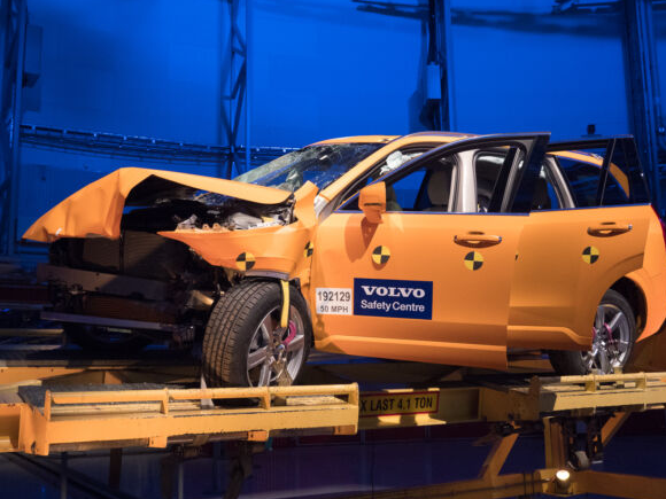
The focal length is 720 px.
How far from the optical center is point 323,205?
12.8ft

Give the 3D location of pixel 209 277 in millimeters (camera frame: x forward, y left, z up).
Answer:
(4047, 690, -154)

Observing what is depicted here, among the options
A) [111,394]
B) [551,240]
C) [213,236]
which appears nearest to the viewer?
[111,394]

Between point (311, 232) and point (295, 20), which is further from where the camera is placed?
point (295, 20)

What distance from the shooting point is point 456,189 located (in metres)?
4.30

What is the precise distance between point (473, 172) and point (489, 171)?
13.7 inches

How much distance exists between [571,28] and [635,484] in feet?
43.9

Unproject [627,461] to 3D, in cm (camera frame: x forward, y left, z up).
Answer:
(1200, -499, -360)

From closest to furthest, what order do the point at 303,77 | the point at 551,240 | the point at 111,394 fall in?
the point at 111,394
the point at 551,240
the point at 303,77

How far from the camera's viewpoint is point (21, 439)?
2927 mm

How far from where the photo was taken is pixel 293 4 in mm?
15671

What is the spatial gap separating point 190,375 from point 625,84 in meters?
14.7

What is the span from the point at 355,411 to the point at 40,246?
11.3m

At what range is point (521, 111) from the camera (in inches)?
634

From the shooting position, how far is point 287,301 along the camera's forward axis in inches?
139

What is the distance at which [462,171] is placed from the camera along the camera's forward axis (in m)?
4.32

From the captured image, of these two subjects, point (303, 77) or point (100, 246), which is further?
point (303, 77)

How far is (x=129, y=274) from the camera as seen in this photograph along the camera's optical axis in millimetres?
4217

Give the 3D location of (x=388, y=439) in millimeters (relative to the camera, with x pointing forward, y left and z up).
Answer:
(14628, -1139, -3891)

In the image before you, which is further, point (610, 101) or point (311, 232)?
point (610, 101)

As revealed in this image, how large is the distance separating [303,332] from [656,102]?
14610 millimetres

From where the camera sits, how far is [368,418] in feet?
12.8

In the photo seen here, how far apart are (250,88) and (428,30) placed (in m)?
4.38
